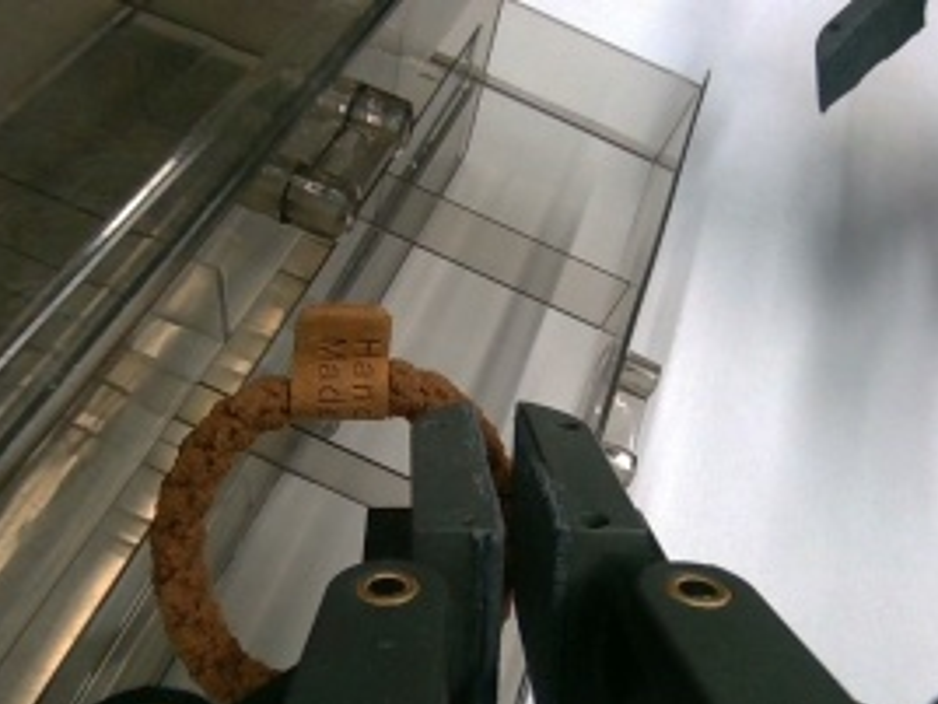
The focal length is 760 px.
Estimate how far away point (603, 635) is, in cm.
7.9
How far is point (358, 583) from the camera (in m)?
0.07
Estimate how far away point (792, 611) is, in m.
0.20
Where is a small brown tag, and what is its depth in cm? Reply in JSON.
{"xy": [341, 341], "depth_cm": 10.1}
